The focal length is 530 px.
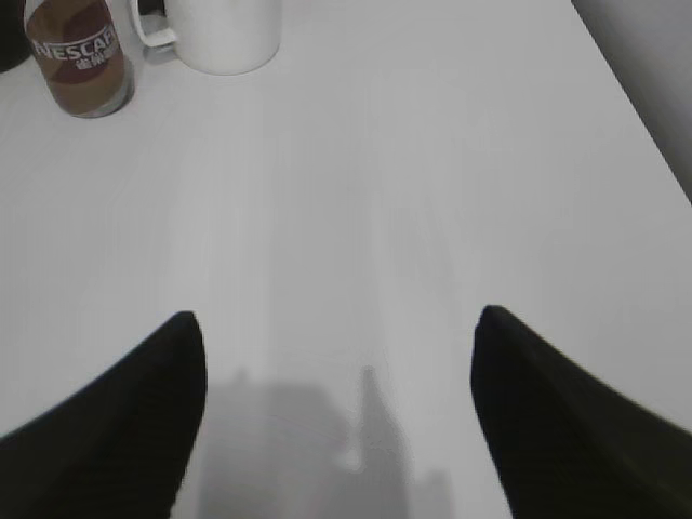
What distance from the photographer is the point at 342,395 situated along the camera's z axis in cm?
27.4

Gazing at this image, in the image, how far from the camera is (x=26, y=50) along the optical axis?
40.4cm

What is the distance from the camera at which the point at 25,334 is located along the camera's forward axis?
0.285 meters

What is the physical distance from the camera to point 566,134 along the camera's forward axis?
1.283 feet

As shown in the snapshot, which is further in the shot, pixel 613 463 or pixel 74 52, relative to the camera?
pixel 74 52

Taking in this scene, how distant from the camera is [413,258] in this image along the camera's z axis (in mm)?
324

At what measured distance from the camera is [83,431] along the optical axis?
0.244 feet

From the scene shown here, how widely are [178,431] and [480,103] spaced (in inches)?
14.20

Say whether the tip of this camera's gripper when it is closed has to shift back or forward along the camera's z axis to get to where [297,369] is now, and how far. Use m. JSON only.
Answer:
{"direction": "forward", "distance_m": 0.160}

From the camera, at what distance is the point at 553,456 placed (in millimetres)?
82

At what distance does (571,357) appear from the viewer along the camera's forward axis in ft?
0.961

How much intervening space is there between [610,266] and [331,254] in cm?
17.1

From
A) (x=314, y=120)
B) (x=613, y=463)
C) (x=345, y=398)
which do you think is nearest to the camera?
(x=613, y=463)

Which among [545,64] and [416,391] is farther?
[545,64]

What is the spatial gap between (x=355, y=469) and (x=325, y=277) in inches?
4.20

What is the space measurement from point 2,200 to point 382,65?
0.285m

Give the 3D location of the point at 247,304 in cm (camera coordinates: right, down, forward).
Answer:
(-5.7, 3.7, 30.1)

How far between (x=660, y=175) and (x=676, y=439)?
14.05 inches

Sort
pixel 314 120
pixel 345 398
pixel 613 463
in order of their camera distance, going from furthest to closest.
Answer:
pixel 314 120, pixel 345 398, pixel 613 463

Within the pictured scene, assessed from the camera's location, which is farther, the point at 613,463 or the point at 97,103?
the point at 97,103

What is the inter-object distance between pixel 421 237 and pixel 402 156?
69 mm

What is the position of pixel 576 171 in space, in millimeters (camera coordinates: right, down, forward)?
(159, -48, 371)

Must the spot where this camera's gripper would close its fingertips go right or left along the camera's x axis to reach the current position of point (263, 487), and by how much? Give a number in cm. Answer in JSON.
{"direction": "left", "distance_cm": 3.8}

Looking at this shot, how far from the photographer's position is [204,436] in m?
0.260

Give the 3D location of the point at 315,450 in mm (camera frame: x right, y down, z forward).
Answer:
(-16, 102, 258)

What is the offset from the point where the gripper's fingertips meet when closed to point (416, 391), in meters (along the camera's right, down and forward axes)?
(0.037, 0.054, 0.156)

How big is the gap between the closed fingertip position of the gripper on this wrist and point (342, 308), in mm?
181
